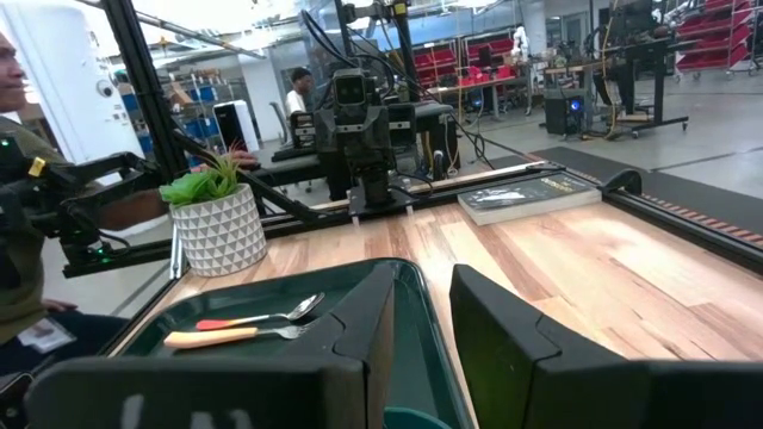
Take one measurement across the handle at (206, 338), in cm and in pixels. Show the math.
Physical size ~ 11.0 cm
Endpoints: (163, 341), (253, 336)
Size in pixels = sqrt((253 - 163)**2 + (341 - 336)**2) = 90 px
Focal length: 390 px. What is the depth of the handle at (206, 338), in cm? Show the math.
Distance from the camera = focal length * physical size / size in pixels = 390 * 11.0 / 90 = 47.7 cm
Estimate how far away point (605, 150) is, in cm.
438.8
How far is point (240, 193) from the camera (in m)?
0.65
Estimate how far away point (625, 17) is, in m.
4.66
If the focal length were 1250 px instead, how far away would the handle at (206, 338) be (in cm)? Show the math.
Distance from the camera = focal length * physical size / size in pixels = 1250 * 11.0 / 90 = 152.8 cm
